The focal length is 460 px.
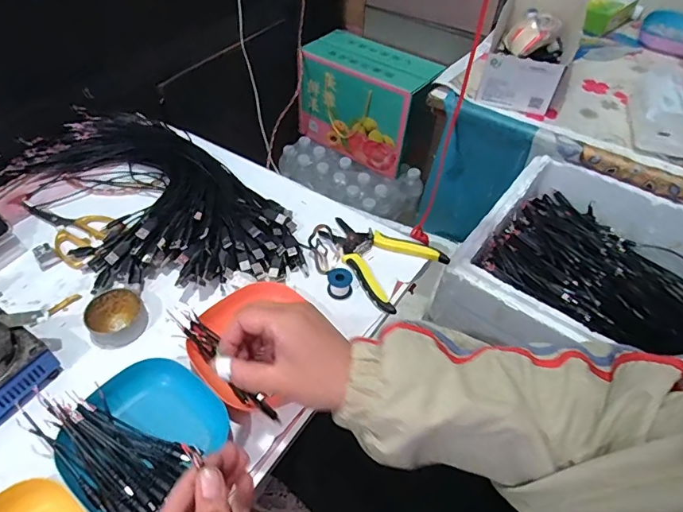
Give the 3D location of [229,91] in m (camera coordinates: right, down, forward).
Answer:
(-0.242, -0.354, 0.967)

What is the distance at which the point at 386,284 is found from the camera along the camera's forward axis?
0.577m

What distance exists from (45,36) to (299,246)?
51.2 centimetres

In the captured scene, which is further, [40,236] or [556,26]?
[556,26]

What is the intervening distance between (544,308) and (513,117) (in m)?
0.375

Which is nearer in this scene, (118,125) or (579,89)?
(118,125)

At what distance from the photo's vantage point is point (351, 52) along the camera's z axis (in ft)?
3.572

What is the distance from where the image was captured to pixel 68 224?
615mm

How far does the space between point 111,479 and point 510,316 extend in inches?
18.97

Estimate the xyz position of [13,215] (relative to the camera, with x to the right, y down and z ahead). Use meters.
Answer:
(-0.467, -0.057, 0.619)

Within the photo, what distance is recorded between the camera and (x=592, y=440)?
0.344 metres

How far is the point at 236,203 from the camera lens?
0.609 m

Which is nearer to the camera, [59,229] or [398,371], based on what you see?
[398,371]

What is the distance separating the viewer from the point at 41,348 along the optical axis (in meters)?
0.442

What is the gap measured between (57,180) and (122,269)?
0.258 m

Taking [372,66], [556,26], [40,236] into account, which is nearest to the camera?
[40,236]

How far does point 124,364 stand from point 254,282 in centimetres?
16.4

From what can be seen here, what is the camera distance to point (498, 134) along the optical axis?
81.6 cm

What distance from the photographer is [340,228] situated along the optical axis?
0.632 m

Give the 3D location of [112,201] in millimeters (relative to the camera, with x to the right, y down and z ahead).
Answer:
(-333, -79, 642)

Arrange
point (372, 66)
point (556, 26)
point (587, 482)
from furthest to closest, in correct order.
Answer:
point (372, 66) > point (556, 26) > point (587, 482)

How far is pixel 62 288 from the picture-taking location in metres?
0.544

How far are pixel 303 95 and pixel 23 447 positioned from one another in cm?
95.1
